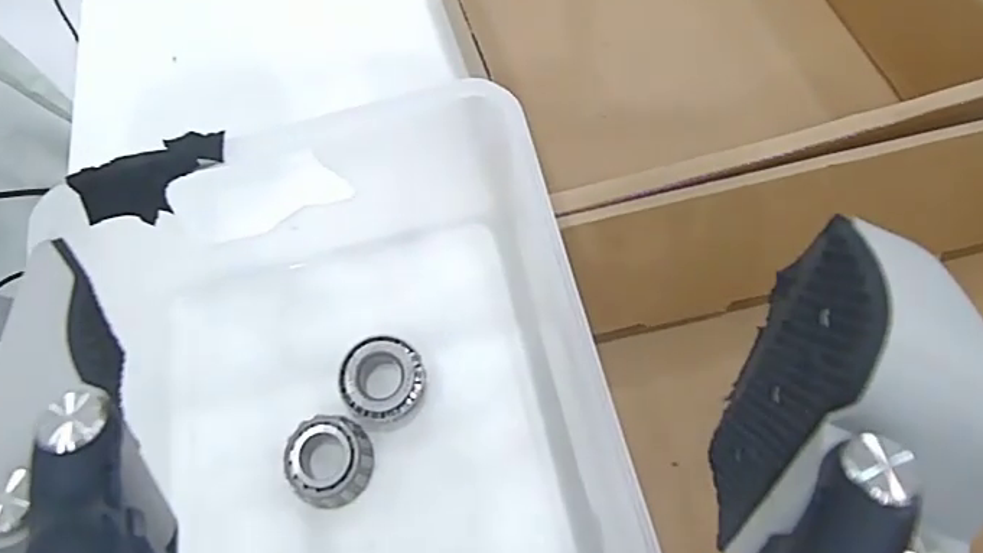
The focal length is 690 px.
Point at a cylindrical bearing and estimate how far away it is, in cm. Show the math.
Location: (326, 451)
Edges: (329, 416), (329, 508)
Apparent size = 508 - 416 = 92 px
Physical size: about 3.7 cm
Depth = focal length * physical size / apparent size = 690 * 3.7 / 92 = 27.8 cm
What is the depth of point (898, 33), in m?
0.33
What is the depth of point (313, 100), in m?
0.40
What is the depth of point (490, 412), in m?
0.30
